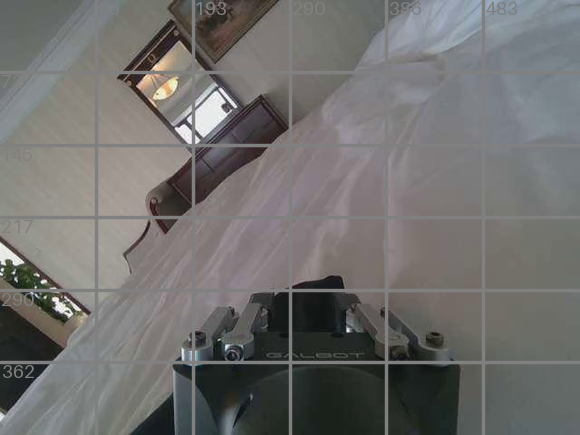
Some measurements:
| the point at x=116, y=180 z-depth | 3.69 m |
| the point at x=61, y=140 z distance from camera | 3.55 m |
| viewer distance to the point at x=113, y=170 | 3.65 m |
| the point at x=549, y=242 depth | 0.17 m |
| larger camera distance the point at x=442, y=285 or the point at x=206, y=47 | the point at x=206, y=47 |
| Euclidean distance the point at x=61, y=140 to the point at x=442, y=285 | 4.19 m |
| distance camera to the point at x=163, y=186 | 3.14 m |
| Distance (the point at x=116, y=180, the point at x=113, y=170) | 0.12 m |
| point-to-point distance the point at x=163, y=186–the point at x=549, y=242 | 3.23 m |
